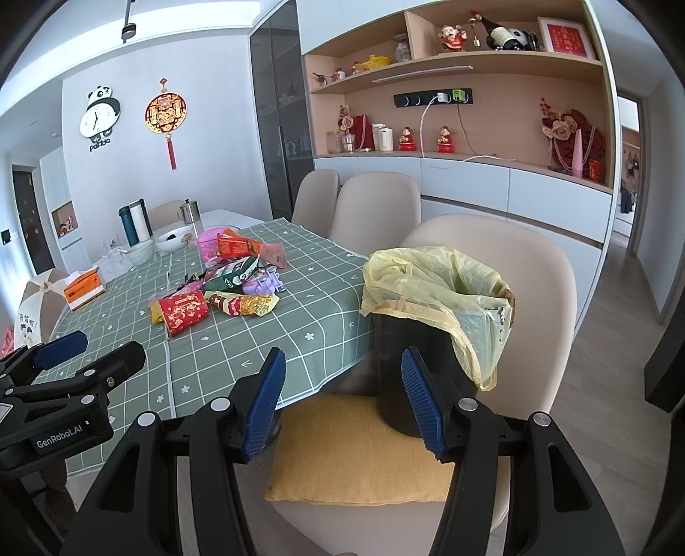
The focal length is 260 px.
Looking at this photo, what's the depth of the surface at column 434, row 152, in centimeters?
Around 119.9 centimeters

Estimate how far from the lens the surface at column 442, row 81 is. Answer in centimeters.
Around 100.2 centimeters

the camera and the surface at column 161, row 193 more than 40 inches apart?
Yes

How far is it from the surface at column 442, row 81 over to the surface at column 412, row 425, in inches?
Around 59.2 inches

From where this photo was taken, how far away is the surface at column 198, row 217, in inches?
Around 48.9 inches

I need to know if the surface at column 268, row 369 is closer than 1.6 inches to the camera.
No

